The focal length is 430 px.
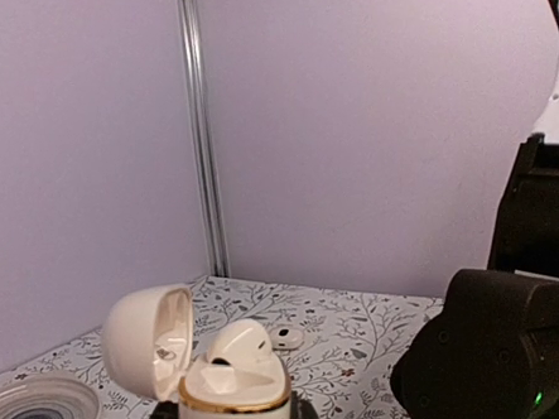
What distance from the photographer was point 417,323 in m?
0.63

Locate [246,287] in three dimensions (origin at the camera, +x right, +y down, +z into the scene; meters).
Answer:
(-0.066, 0.160, 0.874)

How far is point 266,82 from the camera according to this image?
0.85m

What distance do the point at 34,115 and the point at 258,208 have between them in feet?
1.63

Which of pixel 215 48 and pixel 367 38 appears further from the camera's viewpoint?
pixel 215 48

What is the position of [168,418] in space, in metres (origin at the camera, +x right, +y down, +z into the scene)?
(-0.021, 0.041, 0.075)

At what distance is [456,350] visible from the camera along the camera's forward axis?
14.9cm

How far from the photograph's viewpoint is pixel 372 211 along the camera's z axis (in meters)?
0.79

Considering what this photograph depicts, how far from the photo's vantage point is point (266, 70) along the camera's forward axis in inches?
33.10

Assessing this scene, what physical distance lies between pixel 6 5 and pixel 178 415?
2.325 feet

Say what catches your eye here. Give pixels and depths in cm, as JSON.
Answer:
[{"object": "charging case", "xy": [234, 410], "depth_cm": 6.8}]

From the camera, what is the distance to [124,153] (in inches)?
30.12

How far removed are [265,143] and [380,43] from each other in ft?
1.02

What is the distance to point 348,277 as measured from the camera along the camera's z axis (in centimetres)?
84.6

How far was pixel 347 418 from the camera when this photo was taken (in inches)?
17.00

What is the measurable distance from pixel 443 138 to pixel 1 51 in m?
0.73

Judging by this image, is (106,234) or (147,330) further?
(106,234)

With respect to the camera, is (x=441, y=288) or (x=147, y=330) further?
(x=441, y=288)
